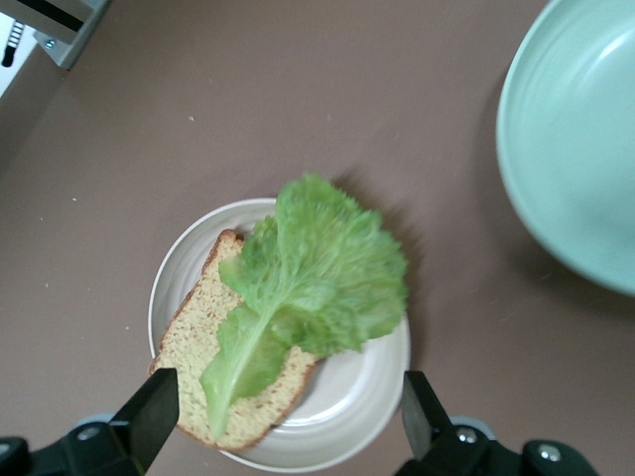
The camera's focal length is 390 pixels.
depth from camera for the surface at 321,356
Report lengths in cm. Depth: 26.1 cm.
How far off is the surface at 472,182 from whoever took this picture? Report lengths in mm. Close to 257 mm.
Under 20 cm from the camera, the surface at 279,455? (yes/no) no
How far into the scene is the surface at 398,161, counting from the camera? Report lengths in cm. 27.1 cm, roughly.
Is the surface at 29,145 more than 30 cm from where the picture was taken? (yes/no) yes
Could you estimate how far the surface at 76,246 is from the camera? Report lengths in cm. Close to 35.5 cm.
